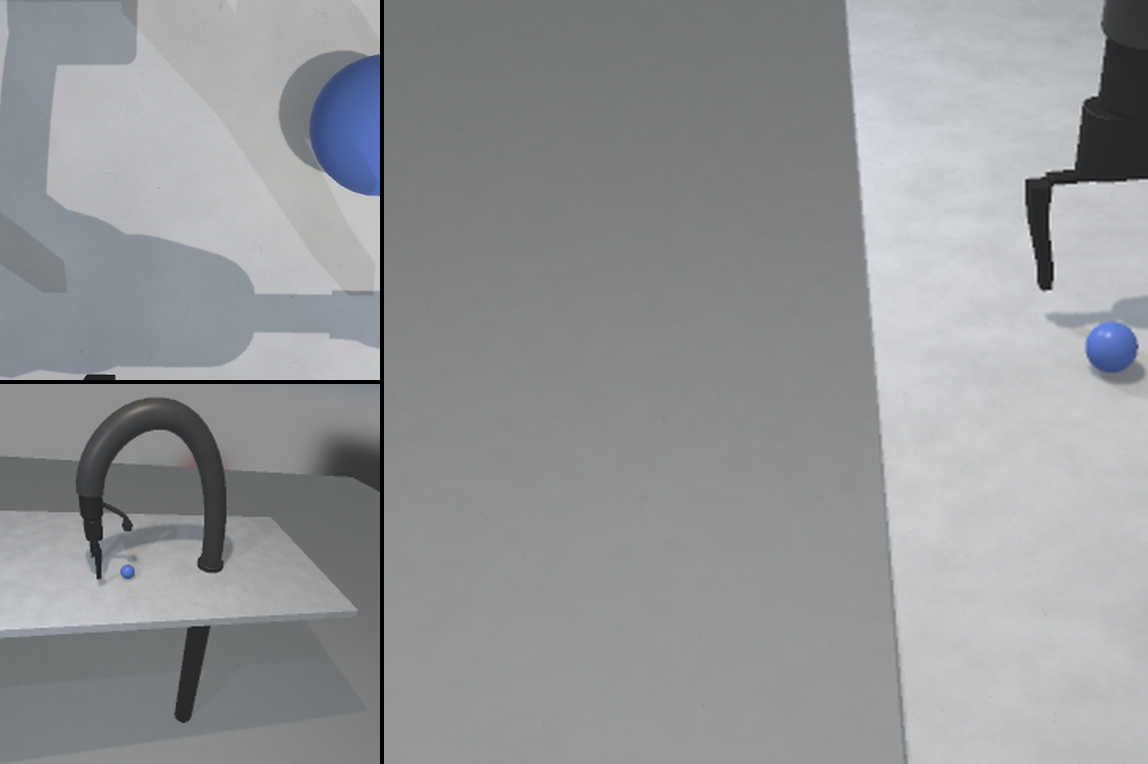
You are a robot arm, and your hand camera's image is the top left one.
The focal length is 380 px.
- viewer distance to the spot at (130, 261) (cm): 15.6
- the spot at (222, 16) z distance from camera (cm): 13.1
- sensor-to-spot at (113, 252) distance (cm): 15.6
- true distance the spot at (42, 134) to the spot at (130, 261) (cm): 5.8
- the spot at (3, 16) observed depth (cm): 14.3
